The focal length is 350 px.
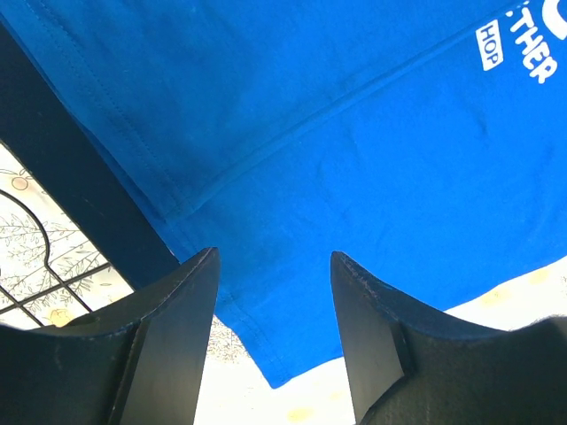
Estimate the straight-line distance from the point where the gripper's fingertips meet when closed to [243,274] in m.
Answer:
0.108

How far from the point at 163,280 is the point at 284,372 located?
24.2cm

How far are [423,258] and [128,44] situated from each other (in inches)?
9.63

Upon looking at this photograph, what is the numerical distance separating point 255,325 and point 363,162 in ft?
0.501

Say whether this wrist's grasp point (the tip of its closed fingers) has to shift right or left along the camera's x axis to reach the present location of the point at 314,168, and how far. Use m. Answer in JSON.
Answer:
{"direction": "right", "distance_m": 0.025}

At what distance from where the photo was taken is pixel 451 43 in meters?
0.197

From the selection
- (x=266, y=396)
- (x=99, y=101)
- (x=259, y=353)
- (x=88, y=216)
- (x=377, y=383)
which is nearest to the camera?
(x=377, y=383)

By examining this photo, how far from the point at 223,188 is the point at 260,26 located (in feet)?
0.305

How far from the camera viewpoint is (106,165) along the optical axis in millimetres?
184

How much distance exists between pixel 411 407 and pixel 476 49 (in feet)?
0.691

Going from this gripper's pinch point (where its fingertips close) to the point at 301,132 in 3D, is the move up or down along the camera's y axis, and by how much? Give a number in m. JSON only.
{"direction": "up", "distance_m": 0.068}

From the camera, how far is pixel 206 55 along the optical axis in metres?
0.181

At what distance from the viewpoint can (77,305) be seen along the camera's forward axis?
240 millimetres

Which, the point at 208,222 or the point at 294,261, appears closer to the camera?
the point at 208,222

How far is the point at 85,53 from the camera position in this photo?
171 millimetres

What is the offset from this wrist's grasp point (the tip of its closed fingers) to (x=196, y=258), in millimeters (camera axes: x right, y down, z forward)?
(-28, -2, -21)

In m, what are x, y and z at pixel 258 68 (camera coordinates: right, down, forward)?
(-0.010, -0.080, 0.188)

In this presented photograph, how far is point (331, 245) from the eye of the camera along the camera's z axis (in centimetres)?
25.2

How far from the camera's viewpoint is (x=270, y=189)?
0.223 m

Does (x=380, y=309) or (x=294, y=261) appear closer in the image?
(x=380, y=309)

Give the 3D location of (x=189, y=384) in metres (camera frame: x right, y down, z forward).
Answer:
(-0.026, 0.051, 0.104)

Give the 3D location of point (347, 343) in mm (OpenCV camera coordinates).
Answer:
(23, 42, 113)

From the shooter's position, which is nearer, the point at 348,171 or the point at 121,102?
the point at 121,102

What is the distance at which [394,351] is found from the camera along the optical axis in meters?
0.069

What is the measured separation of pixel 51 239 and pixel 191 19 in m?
0.156

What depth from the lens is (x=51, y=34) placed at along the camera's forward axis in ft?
0.543

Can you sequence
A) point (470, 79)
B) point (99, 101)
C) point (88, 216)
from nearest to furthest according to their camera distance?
point (88, 216) → point (99, 101) → point (470, 79)
